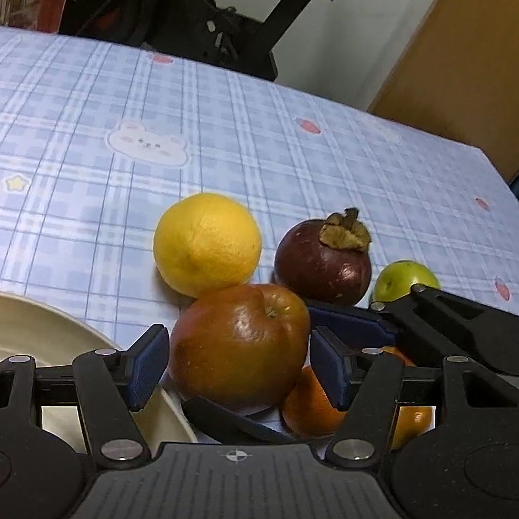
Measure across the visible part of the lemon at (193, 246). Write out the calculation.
True size ≈ 5.4 cm
Edges: (154, 258), (258, 227)
Size in the image = √((258 − 154)² + (258 − 227)²) = 109 px
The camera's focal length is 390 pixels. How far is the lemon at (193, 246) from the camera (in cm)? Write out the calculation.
Distance = focal length × true size / size in the image = 390 × 5.4 / 109 = 19.3 cm
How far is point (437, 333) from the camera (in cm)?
15.3
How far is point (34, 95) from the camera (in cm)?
28.4
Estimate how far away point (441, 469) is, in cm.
5.1
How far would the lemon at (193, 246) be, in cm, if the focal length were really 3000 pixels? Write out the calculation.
Distance = focal length × true size / size in the image = 3000 × 5.4 / 109 = 148.6 cm
